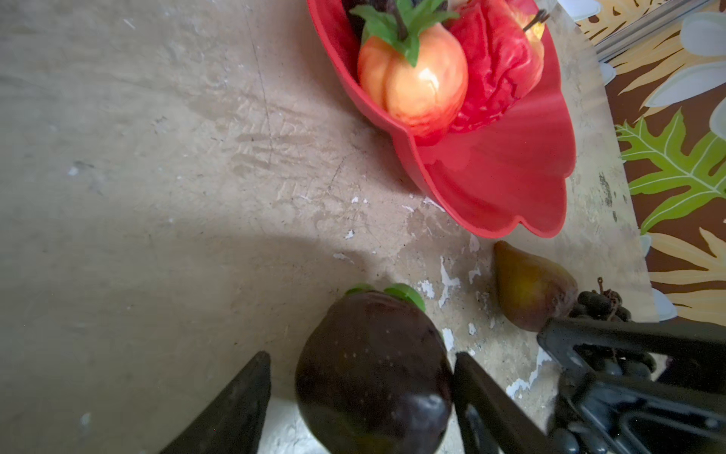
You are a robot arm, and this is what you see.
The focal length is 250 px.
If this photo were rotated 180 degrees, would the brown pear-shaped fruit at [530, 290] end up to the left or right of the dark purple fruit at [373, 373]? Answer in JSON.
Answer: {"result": "left"}
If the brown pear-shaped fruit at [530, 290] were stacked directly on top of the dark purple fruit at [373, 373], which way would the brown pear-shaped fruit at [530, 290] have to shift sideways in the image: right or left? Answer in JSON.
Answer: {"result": "left"}
